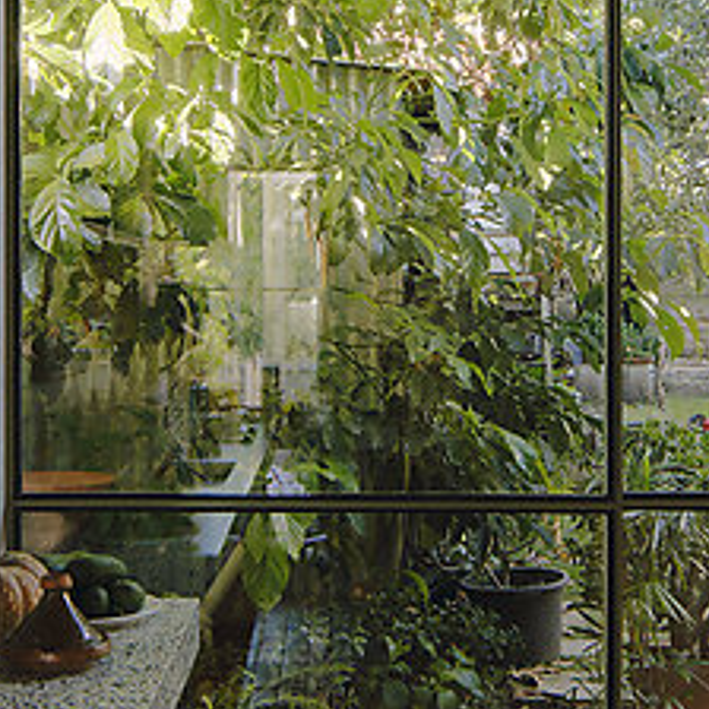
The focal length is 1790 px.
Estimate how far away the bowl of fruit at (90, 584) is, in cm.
316.2
